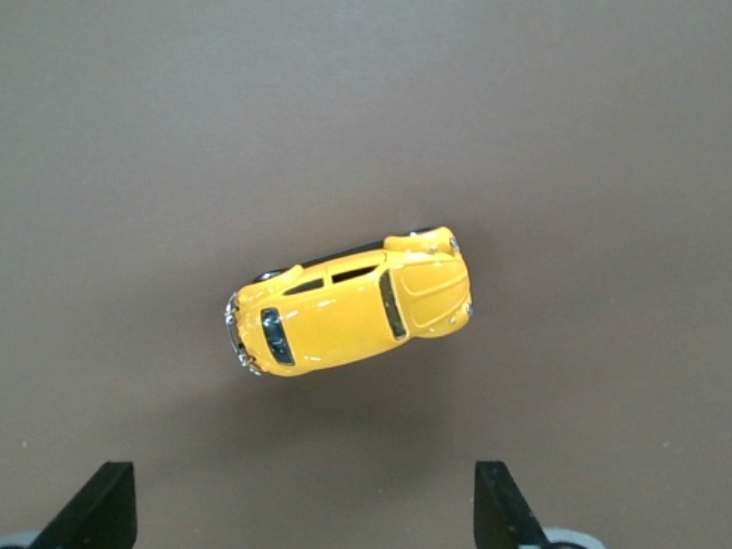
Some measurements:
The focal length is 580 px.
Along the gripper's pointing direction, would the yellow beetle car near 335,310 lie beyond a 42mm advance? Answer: yes
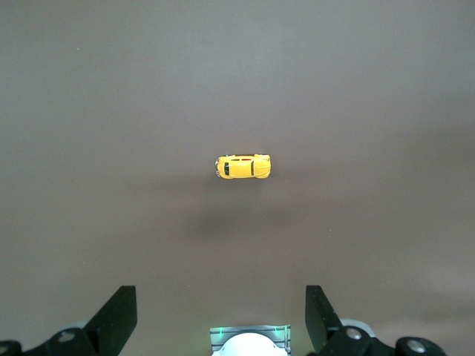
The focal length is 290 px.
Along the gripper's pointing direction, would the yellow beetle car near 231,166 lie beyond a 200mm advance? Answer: yes
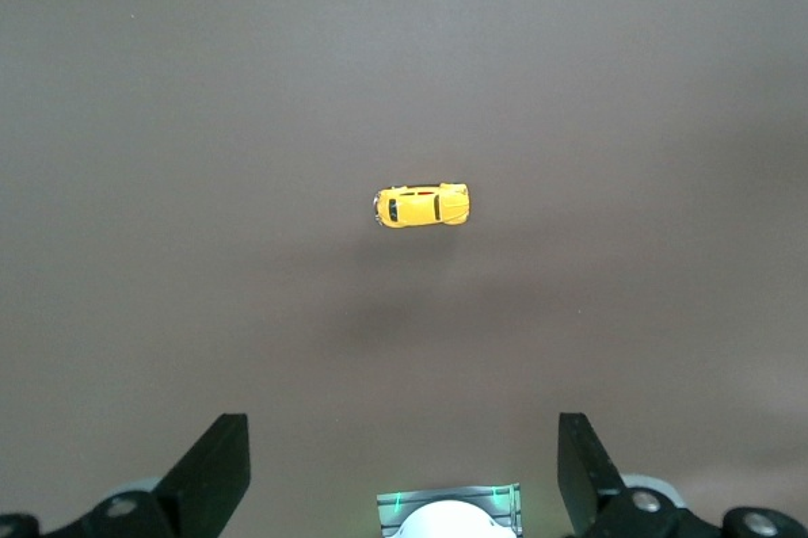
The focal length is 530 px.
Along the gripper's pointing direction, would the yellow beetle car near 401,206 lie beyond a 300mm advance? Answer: yes
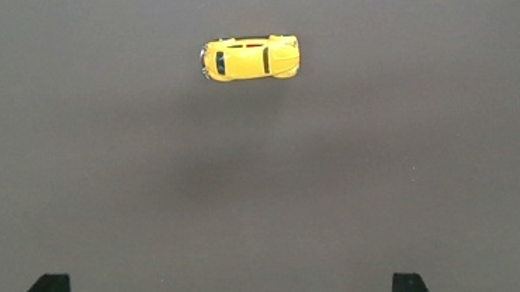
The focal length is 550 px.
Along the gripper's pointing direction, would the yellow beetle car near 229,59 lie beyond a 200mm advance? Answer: yes
